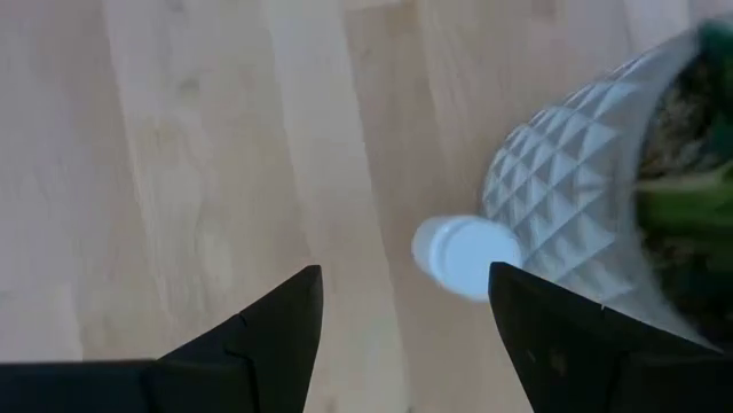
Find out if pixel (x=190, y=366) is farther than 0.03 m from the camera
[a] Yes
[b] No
[a] Yes
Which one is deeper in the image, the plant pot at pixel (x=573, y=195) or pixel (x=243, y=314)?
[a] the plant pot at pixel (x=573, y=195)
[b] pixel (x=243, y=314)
[a] the plant pot at pixel (x=573, y=195)
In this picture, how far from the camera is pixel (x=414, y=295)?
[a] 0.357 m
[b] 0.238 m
[b] 0.238 m
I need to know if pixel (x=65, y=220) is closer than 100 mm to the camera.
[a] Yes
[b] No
[b] No
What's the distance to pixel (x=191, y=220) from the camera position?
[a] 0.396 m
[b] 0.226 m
[b] 0.226 m
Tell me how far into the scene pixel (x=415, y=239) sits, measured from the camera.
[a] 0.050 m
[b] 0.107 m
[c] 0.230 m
[c] 0.230 m
